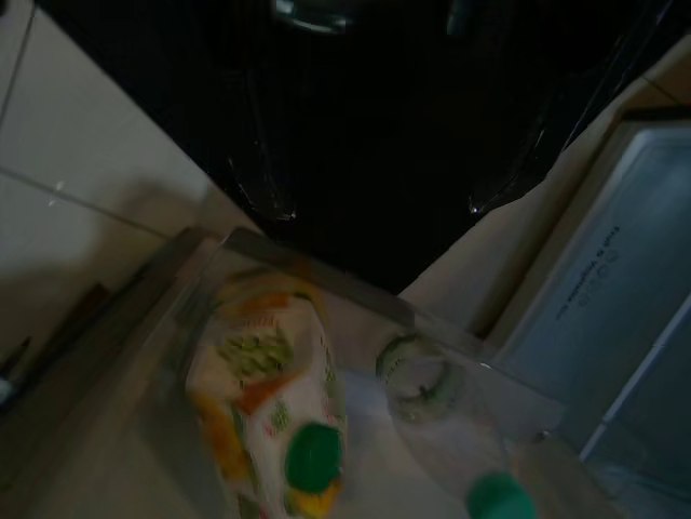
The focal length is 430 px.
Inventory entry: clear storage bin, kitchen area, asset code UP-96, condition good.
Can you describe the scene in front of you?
The view is dim and a bit blurry, with a large dark shape across the top. Below it, a clear container holds a colourful printed package and what looks like a transparent bottle. A translucent bin with printed lettering is on the right, and pale tiles show on the left.
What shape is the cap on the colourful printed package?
Round
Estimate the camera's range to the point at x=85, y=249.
Maybe 678 millimeters.
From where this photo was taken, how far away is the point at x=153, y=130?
Maybe 643 millimeters.
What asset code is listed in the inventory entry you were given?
UP-96
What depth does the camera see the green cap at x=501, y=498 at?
About 173 millimeters.
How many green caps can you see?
I can see two green caps.
